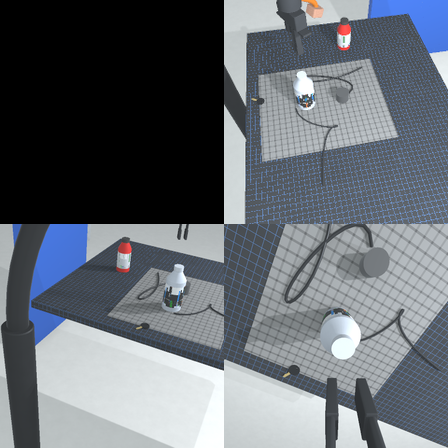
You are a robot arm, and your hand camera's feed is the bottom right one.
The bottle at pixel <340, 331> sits 19.3cm from the camera.
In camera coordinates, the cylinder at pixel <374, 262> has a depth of 25.0cm.
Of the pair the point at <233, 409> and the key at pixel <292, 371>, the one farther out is the point at <233, 409>.
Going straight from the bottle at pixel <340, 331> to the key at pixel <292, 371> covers 21.4cm.
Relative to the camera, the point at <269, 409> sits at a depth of 154.7cm.
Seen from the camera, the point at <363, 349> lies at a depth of 34.3cm.
